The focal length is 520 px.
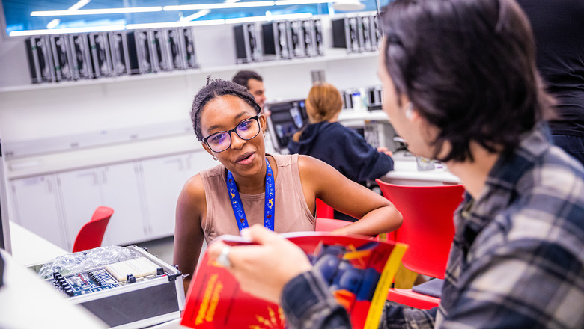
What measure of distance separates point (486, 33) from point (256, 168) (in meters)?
1.02

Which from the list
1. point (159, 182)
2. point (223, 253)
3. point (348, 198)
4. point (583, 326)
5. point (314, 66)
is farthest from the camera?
point (314, 66)

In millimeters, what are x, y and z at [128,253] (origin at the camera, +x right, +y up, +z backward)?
(-459, -249, -1469)

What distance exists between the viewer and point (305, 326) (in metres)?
0.64

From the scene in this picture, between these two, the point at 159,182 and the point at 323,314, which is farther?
the point at 159,182

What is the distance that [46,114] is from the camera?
5.29m

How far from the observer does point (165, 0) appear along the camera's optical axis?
5156mm

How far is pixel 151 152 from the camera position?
5.16m

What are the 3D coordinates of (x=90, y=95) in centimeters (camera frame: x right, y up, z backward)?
(-209, 72, -545)

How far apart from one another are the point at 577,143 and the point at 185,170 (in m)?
4.07

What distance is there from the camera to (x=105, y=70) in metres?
5.08

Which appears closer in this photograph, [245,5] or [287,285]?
[287,285]

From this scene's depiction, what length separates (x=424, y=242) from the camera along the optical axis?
6.63 ft

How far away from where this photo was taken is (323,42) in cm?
583

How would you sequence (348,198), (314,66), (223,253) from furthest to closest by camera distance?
(314,66) → (348,198) → (223,253)

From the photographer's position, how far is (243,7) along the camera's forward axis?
18.0 feet

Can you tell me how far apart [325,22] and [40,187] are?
146 inches

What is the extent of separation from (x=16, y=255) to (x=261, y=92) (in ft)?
7.39

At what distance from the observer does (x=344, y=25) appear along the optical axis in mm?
6039

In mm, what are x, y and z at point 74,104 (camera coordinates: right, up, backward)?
(-2244, 622, -5406)

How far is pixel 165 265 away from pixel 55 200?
12.9ft

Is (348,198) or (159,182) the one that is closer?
(348,198)

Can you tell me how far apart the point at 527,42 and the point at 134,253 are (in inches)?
45.7
